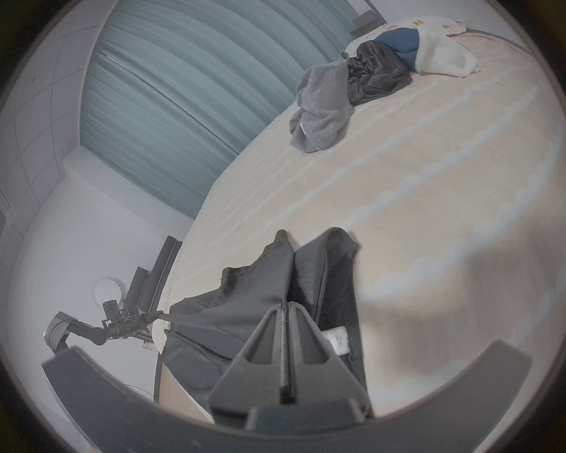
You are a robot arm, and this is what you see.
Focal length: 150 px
How far back from the lens is pixel [272, 119]? A rough figure will do. Tell me briefly. Answer: Pixel [272, 119] sits 121 centimetres from the camera.
How far is it from pixel [377, 281] over to pixel [367, 340]? A rough figure will do. Tell me briefly. Answer: Pixel [377, 281] and pixel [367, 340] are 5 centimetres apart.
Give the depth of pixel [367, 340] relative to the camera. A rough figure will do. Tell me briefly. Answer: From the lens, pixel [367, 340] is about 9 centimetres away.
the depth at pixel [396, 213]? A rough figure will do. Tell me briefly. Answer: The z-distance from the camera to pixel [396, 213] is 12 centimetres.
Find the depth of pixel [336, 276]. A rough figure will do. Tell me briefly. Answer: Pixel [336, 276] appears at a camera distance of 12 centimetres.
checking depth order, pixel [316, 210] or pixel [377, 281] nearer the camera? Tell me briefly. Answer: From the camera's viewpoint, the closer of pixel [316, 210] and pixel [377, 281] is pixel [377, 281].
